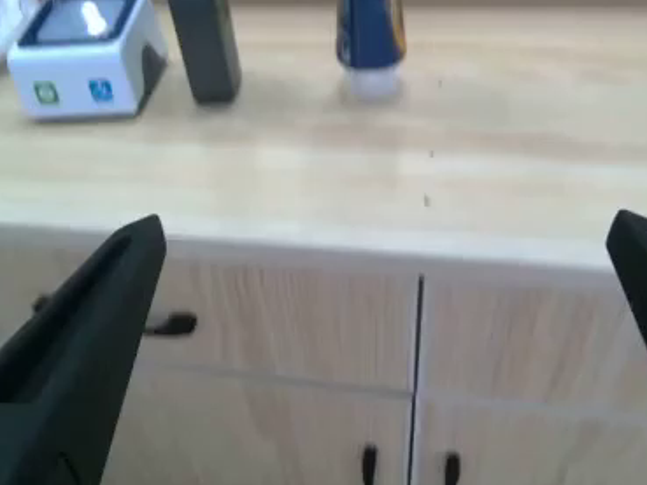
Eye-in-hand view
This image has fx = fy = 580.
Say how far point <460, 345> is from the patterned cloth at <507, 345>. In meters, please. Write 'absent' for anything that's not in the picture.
absent

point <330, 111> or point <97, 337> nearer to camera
Point <97, 337>.

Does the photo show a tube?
Yes.

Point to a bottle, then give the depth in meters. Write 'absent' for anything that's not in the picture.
<202, 37>, 0.450 m

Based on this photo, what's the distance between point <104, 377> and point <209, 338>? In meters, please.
~0.367 m.

